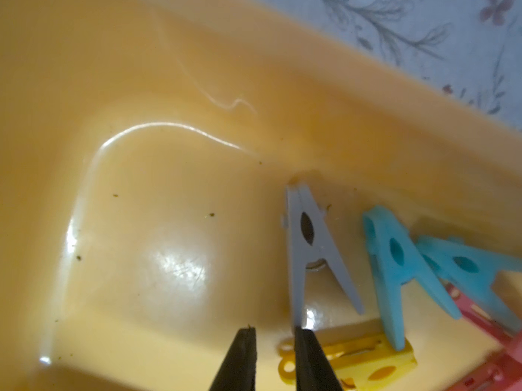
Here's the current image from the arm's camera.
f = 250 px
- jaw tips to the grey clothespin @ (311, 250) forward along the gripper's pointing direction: 2cm
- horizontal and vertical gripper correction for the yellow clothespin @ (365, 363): Right by 4cm; down by 1cm
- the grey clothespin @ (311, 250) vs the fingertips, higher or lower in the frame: Higher
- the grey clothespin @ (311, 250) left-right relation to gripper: Right
